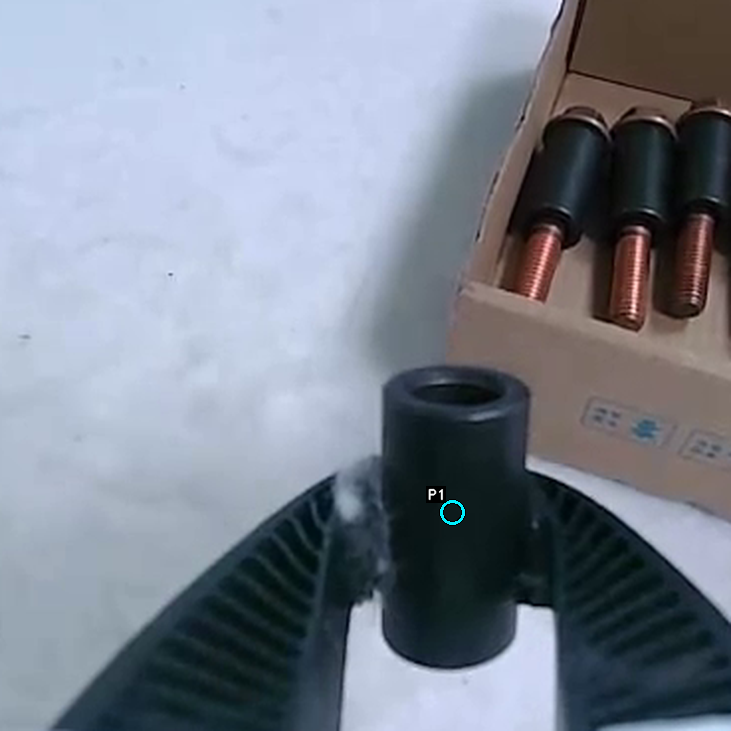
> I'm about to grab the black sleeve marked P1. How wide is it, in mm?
20 millimetres
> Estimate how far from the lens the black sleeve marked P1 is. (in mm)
116 millimetres
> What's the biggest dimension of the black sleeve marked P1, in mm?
42 millimetres
